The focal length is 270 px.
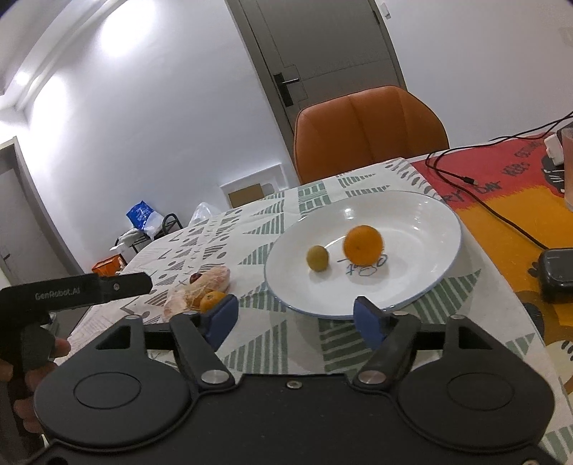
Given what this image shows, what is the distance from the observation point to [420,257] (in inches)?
9.75

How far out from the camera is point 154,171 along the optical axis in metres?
1.799

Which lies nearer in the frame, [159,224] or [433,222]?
[433,222]

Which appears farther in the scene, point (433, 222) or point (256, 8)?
point (256, 8)

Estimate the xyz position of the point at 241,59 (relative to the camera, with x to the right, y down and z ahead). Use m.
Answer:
(-0.342, -1.141, 1.421)

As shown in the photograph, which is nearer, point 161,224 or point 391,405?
point 391,405

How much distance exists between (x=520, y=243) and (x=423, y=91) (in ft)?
4.624

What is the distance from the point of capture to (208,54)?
1394 mm

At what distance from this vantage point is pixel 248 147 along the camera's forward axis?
1.718m

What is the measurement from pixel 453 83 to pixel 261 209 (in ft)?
3.505

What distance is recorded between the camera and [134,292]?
18.7cm

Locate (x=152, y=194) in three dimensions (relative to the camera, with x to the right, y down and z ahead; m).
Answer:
(-1.134, -0.331, 1.893)

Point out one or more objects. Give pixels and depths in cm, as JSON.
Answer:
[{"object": "small green-yellow fruit", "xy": [317, 258], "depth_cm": 28.7}, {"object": "white plate", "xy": [426, 222], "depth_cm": 26.9}]

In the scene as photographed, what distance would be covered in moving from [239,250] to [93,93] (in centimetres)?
219.4

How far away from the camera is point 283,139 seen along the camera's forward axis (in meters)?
1.685

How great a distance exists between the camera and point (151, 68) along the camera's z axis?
141.3cm

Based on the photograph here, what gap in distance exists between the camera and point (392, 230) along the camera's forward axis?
1.000 feet

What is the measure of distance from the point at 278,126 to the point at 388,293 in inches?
63.95
